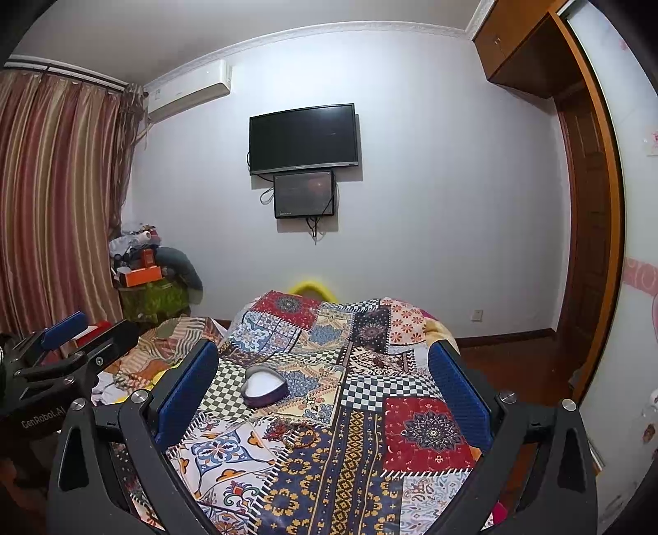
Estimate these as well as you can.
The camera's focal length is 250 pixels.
What's the spatial distance between the surface at (415, 69) and the surface at (514, 265) (centimetres)? Return JSON. -> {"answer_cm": 159}
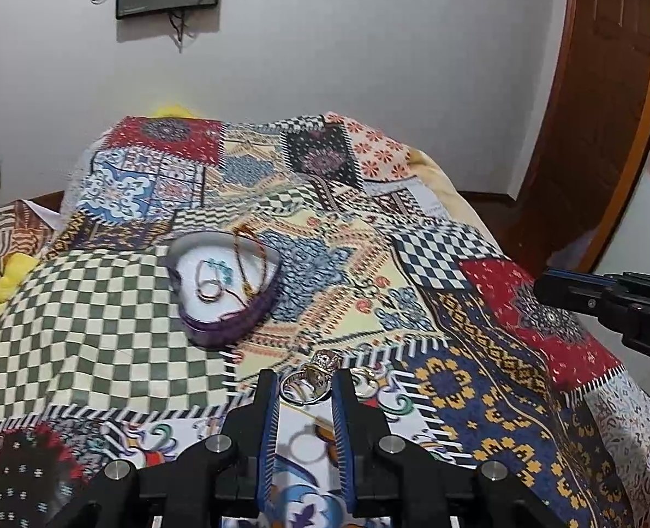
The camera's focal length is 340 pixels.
What's the spatial distance between the patchwork bedspread @ (104, 325) and the heart-shaped purple jewelry box @ (225, 288) (centimetres)? Return JSON. -> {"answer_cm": 11}
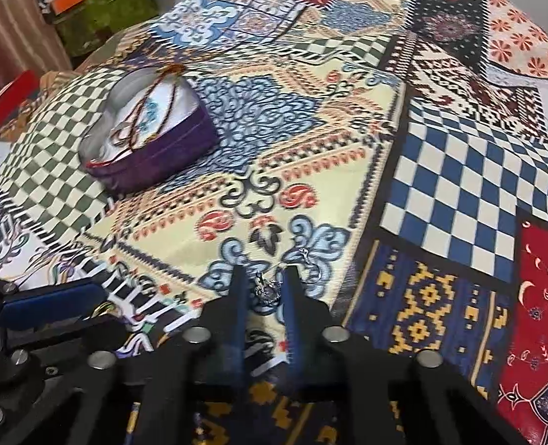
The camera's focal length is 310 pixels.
What's the spatial distance between the surface at (363, 375) and the patchwork bedspread @ (441, 150) (centimetres)? Return JSON. -> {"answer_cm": 14}
